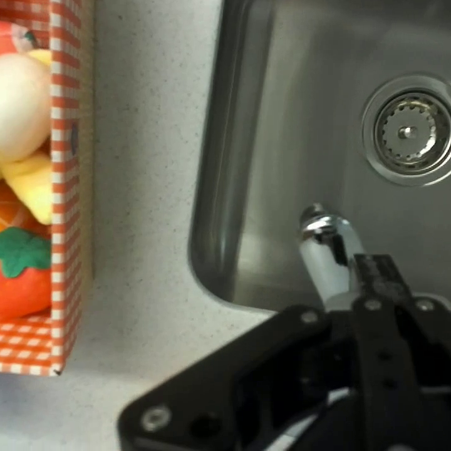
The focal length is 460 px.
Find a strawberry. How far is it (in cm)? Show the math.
Location: (9, 282)
Edge pixels: (8, 228), (8, 317)
Apparent span = 317 - 228 = 89 px
Actual span ≈ 5.4 cm
Distance from the camera = focal length × actual span / apparent span = 460 × 5.4 / 89 = 27.9 cm
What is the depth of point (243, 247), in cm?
48.8
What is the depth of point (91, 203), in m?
0.33
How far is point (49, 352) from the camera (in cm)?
26.5
